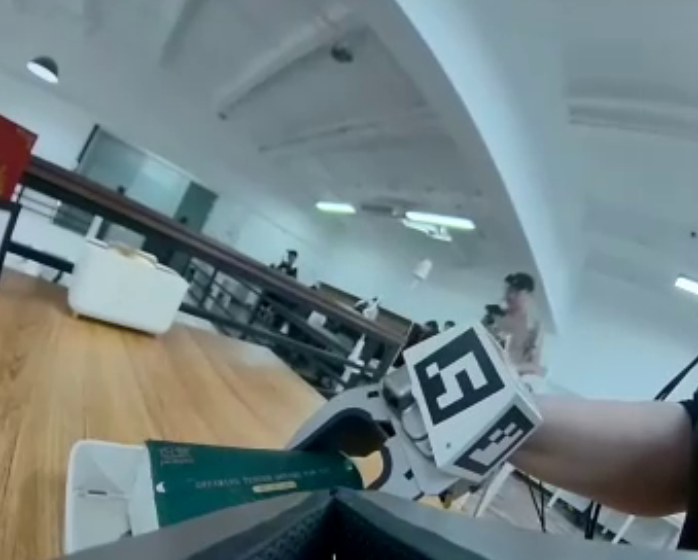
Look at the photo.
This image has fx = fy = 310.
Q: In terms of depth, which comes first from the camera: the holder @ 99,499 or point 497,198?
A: holder @ 99,499
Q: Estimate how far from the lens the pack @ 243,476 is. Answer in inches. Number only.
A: 6.8
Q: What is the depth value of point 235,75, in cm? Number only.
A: 420.9
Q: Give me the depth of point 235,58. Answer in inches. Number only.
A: 153.3
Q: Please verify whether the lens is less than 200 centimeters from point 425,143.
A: No.
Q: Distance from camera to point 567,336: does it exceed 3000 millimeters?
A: Yes.
